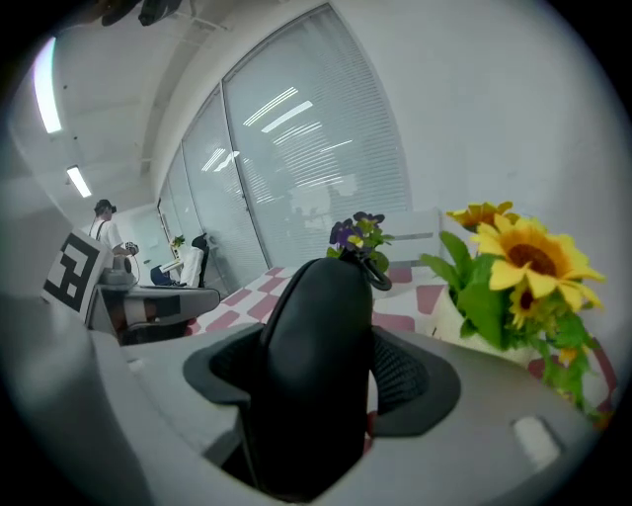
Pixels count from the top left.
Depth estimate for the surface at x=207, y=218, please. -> 57.3 in
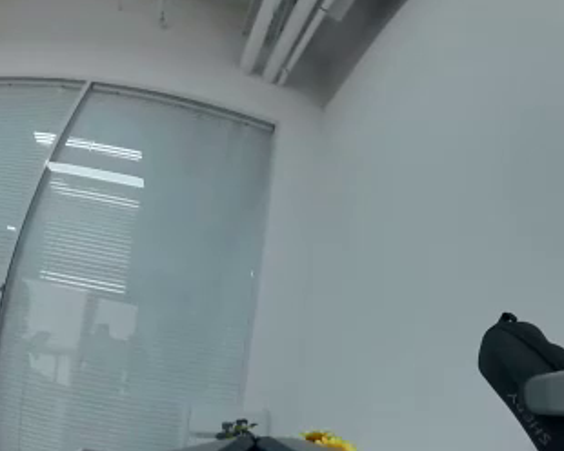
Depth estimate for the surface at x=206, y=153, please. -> 55.3 in
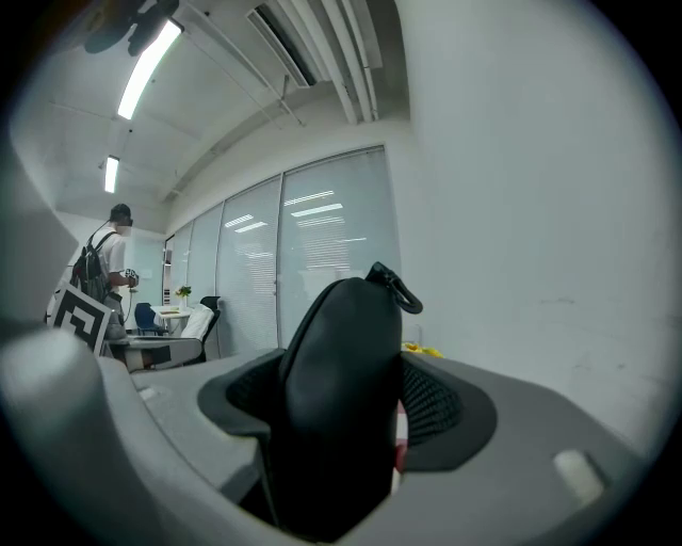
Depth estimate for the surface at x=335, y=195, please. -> 51.6 in
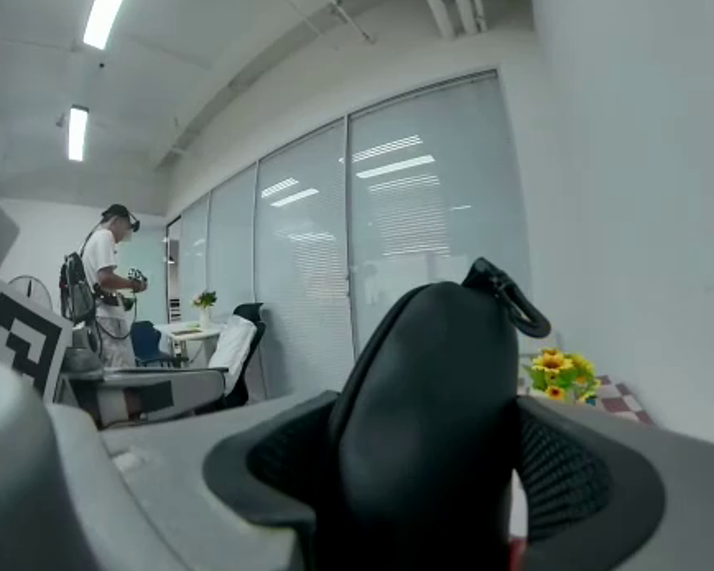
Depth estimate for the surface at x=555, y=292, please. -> 35.6 in
